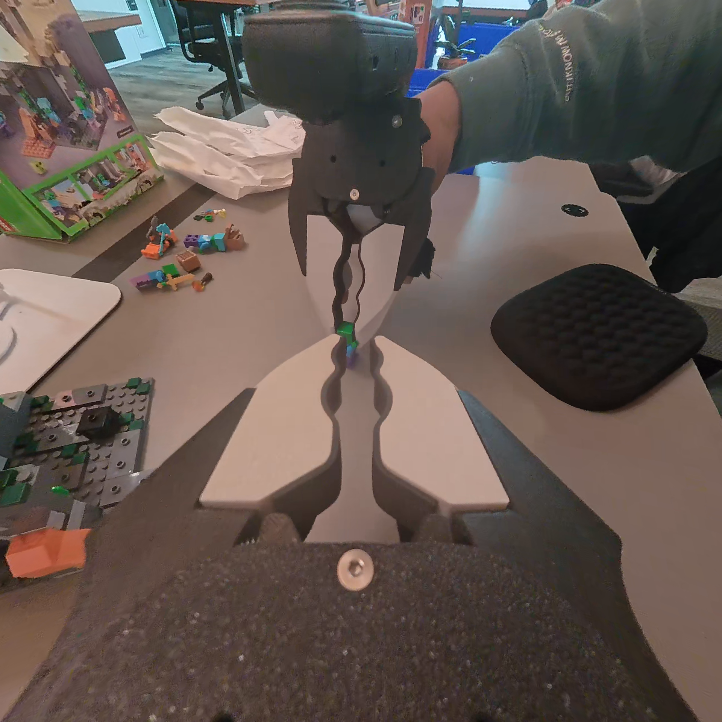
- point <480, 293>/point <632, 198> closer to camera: point <480, 293>
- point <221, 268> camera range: 337 mm
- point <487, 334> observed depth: 282 mm
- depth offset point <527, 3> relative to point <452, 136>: 1212 mm
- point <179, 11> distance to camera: 2388 mm
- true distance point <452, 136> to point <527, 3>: 2079 mm
